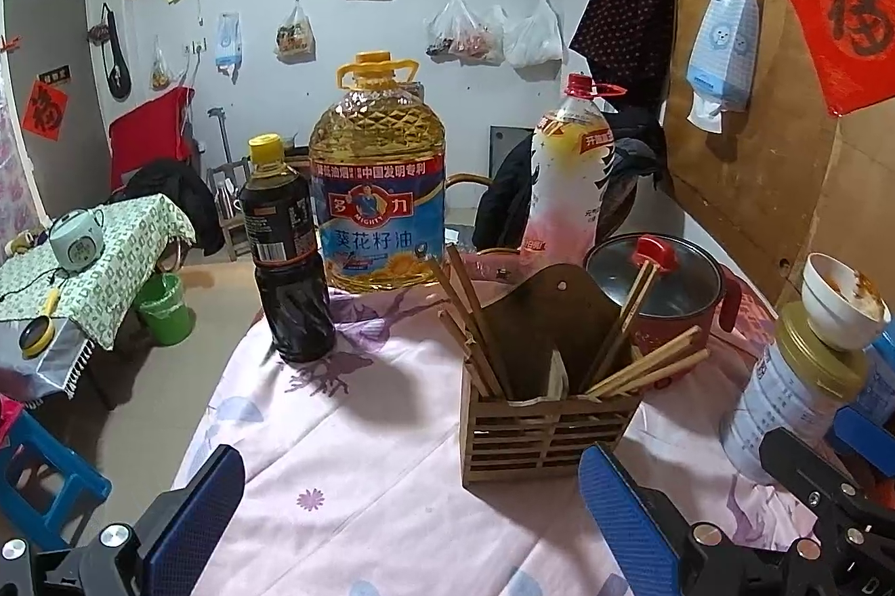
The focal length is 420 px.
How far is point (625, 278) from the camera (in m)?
0.407
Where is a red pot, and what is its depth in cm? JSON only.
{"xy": [683, 299], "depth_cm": 36.3}
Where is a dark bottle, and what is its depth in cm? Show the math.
Location: (288, 269)
Edge pixels: (252, 255), (316, 242)
Size in pixels = √((316 - 252)² + (255 - 242)²) = 65 px
Physical size ≈ 7.0 cm
Depth = focal length · physical size / size in pixels = 420 · 7.0 / 65 = 45.2 cm
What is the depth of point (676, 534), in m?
0.070
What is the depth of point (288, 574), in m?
0.304
